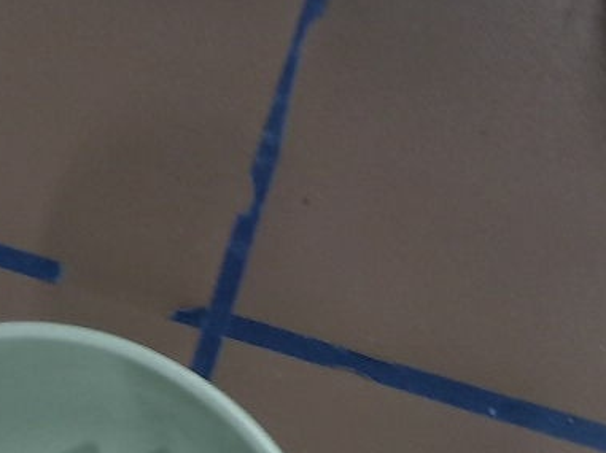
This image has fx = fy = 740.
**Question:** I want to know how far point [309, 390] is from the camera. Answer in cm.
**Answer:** 28.9 centimetres.

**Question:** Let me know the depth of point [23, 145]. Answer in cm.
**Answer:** 31.9 centimetres.

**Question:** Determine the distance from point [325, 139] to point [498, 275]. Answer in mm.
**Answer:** 87 millimetres.

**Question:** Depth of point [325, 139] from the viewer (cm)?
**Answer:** 29.9 centimetres.

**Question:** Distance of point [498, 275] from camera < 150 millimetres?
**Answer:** No.

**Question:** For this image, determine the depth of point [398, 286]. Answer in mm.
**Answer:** 288 millimetres.

